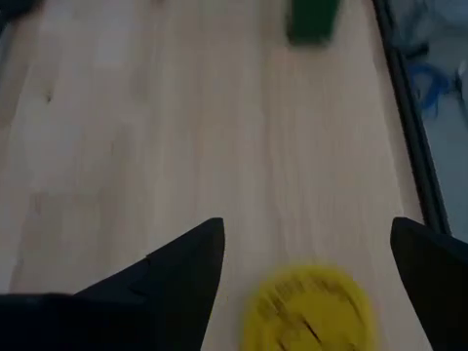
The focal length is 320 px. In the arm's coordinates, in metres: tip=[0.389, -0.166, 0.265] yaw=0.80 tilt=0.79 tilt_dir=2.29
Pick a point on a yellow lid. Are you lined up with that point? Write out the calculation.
Yellow lid: pixel (308, 313)
Spot straight below the gripper: (281, 273)
Offset right in the picture ≈ 0.015 m
Offset up in the picture ≈ -0.024 m
Picture right, in the arm's axes = (cos(yaw), sin(yaw)) = (cos(0.80), sin(0.80)) = (0.697, 0.717)
Picture up, in the arm's axes = (-sin(yaw), cos(yaw)) = (-0.717, 0.697)
Move = offset right × picture right + offset up × picture up = 0.015 × (0.697, 0.717) + (-0.024) × (-0.717, 0.697) = (0.028, -0.006) m
Goal = tip + move = (0.389, -0.166) + (0.028, -0.006) = (0.417, -0.172) m
Length of the move = √(0.028² + (-0.006)²) = 0.029 m
Lined up (within 0.02 m)? 0.029 ≥ 0.02, so no
